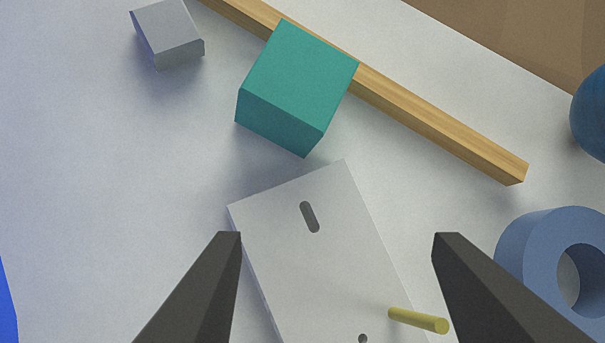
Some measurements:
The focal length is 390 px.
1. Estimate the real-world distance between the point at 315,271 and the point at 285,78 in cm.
7.6 centimeters
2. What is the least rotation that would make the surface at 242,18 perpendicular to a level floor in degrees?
0 deg
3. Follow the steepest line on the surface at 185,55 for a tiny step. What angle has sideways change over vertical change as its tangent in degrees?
0 deg
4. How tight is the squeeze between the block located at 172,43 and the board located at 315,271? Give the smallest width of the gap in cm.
6.6 centimeters
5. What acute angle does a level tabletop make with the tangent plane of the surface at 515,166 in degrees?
0 deg
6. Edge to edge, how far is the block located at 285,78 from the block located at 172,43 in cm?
2.6 centimeters
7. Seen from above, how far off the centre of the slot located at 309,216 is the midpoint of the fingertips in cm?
1.4 centimeters
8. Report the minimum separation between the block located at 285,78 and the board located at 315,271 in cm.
0.7 centimeters
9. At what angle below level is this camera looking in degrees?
72 deg
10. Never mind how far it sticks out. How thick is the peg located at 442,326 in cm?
0.5 centimeters
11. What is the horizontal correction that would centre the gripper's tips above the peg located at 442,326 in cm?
4.6 centimeters
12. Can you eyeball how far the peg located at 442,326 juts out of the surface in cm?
3.6 centimeters
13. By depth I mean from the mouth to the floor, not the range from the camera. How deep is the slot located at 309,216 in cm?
0.7 centimeters
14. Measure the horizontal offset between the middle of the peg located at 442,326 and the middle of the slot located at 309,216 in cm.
5.2 centimeters
